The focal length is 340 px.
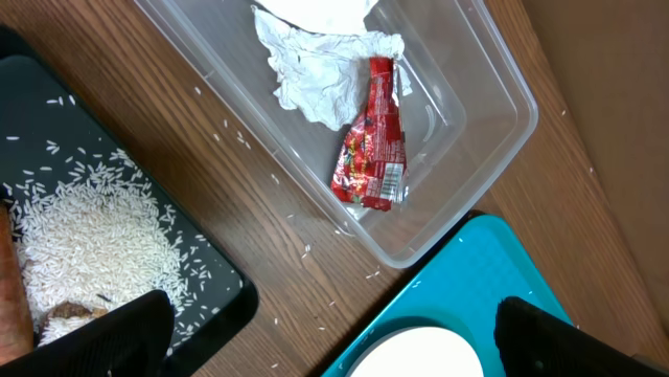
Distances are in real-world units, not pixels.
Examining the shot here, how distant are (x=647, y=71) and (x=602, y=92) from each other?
0.049 metres

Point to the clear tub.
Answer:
(491, 115)

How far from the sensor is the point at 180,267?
28.5cm

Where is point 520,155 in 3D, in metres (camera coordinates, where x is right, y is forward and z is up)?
(0.227, 0.414, 0.042)

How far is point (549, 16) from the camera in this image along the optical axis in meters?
0.389

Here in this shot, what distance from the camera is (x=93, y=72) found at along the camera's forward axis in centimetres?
25.6

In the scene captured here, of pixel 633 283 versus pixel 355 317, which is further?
pixel 633 283

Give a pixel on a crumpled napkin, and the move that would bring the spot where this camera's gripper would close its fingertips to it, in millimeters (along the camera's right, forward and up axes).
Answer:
(313,72), offset (-19, 203, 136)

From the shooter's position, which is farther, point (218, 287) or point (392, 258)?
point (218, 287)

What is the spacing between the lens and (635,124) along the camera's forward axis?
385 millimetres

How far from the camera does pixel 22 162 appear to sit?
9.58 inches

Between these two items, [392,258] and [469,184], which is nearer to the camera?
[392,258]

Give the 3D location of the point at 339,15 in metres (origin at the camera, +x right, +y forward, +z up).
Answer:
(0.003, 0.284, 0.146)

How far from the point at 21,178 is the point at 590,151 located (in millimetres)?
610

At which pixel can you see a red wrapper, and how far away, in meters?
(372,147), 0.311 meters

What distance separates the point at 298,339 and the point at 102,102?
0.267m

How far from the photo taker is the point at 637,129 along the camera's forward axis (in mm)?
387

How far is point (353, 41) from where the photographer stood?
305 millimetres

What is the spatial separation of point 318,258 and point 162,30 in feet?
0.775

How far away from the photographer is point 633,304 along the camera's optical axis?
20.44 inches
